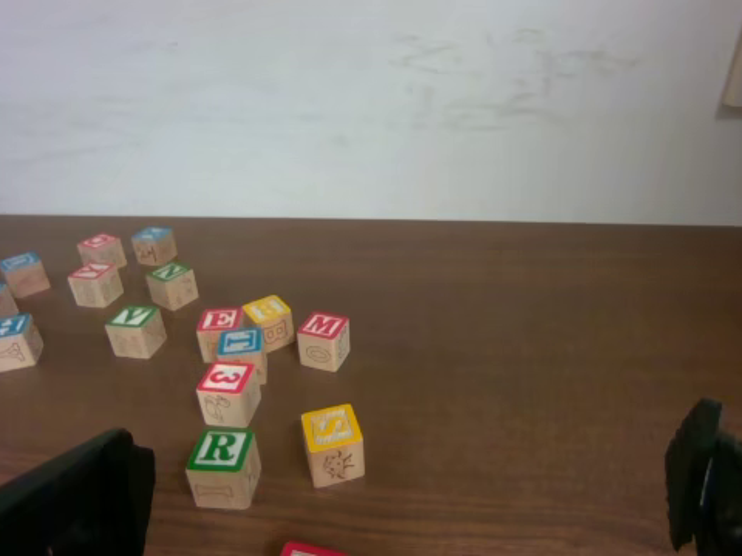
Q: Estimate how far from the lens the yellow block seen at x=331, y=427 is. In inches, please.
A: approx. 11.4in
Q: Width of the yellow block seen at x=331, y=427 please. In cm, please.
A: approx. 3.0cm
